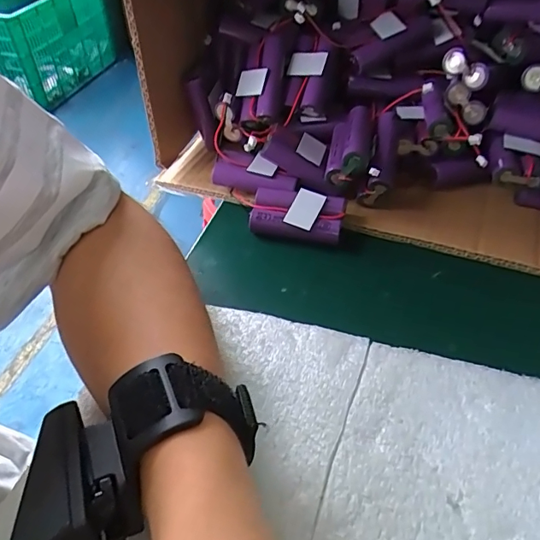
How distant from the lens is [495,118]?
0.352m

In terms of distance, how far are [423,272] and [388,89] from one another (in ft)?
0.550

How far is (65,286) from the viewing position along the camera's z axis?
248mm

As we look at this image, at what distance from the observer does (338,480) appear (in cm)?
21.4

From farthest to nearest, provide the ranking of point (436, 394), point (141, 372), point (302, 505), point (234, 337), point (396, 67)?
point (396, 67) → point (234, 337) → point (436, 394) → point (302, 505) → point (141, 372)

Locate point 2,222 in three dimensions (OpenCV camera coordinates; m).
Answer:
(-0.121, -0.021, 0.218)

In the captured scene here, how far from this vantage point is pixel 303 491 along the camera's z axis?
8.31 inches

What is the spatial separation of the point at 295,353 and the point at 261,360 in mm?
19

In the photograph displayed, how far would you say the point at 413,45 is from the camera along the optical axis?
1.266ft

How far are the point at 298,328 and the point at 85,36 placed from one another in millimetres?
2428

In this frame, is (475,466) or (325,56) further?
(325,56)

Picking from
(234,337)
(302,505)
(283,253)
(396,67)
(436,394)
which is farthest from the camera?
(396,67)

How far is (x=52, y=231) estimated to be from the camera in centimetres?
24.3

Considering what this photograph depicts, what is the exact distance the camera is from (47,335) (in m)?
1.226

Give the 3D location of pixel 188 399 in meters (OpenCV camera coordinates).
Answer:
(-0.029, 0.047, 0.173)

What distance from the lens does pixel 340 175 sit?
340 millimetres

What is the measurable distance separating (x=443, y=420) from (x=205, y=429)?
0.126 metres

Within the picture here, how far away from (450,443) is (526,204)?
0.213 meters

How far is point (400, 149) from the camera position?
370 mm

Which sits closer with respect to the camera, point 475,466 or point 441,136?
point 475,466

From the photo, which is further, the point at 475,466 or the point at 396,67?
the point at 396,67

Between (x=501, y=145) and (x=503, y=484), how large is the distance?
0.253 m

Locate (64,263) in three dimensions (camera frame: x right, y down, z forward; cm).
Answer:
(-10.7, -0.3, 24.9)
